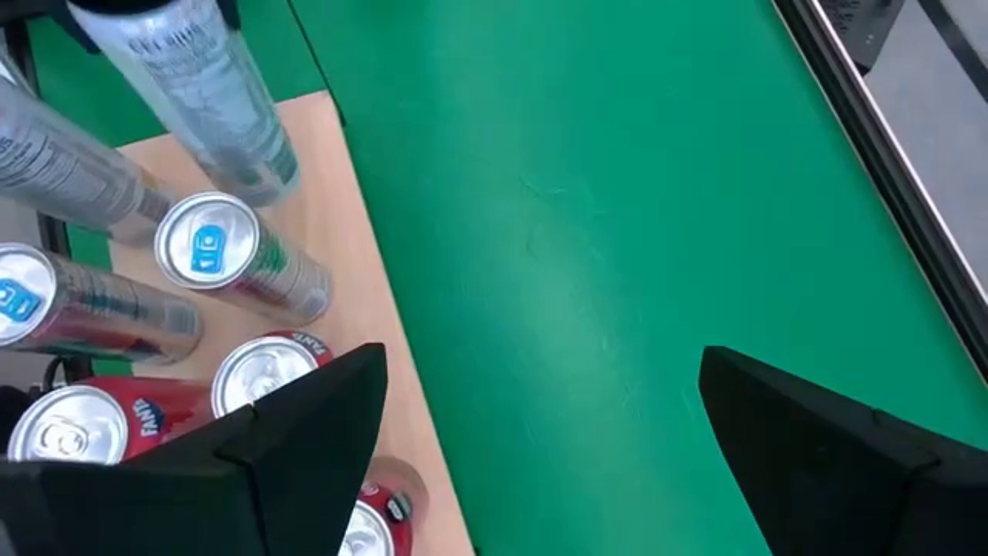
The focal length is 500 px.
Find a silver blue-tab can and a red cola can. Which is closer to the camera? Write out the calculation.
Silver blue-tab can: pixel (179, 54), depth ≈ 22.5 cm
Red cola can: pixel (286, 354), depth ≈ 25.5 cm
Depths: 22.5 < 25.5
Answer: silver blue-tab can
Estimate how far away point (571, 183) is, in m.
0.46
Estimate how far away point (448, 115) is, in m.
0.48
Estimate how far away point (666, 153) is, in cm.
47.5
